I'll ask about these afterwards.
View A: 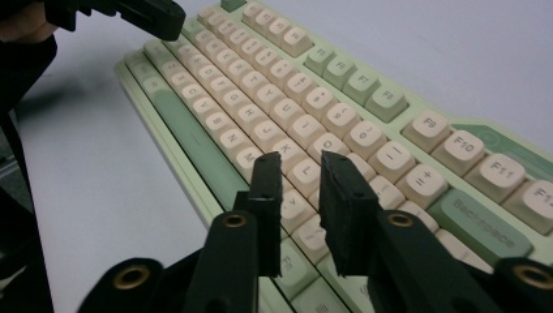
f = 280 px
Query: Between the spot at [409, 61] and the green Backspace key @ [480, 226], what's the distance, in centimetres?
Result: 15.5 centimeters
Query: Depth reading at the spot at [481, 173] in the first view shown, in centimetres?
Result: 12.7 centimeters
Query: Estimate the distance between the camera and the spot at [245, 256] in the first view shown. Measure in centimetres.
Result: 5.9 centimeters
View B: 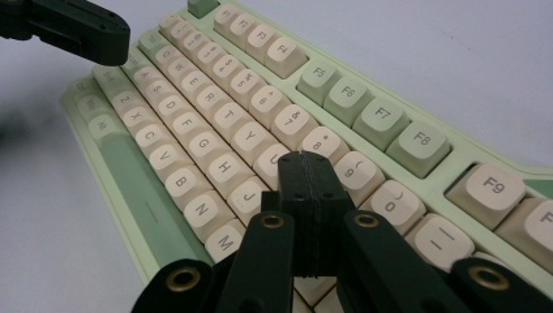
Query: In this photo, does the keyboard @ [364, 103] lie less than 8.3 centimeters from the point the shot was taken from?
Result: Nope
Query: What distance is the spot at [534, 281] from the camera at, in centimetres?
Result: 8.6 centimeters
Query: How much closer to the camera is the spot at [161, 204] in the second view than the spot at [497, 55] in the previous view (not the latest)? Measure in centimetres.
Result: 9.0 centimeters
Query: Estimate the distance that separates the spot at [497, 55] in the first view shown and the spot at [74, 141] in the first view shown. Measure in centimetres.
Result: 34.1 centimeters
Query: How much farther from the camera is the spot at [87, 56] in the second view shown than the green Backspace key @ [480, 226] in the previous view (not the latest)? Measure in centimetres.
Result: 3.0 centimeters
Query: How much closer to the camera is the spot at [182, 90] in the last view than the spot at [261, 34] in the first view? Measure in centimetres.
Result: 6.0 centimeters
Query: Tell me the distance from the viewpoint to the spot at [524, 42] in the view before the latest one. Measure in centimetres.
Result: 22.0 centimeters
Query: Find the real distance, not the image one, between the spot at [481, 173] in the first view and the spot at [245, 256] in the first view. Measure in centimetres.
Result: 12.1 centimeters
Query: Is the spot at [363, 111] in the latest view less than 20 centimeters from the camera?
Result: Yep
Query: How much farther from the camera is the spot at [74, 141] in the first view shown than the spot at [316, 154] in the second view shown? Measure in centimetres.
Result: 11.3 centimeters
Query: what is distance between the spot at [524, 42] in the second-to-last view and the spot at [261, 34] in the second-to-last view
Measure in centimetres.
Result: 20.6 centimeters
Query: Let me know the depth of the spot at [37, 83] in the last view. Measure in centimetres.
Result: 24.7 centimeters
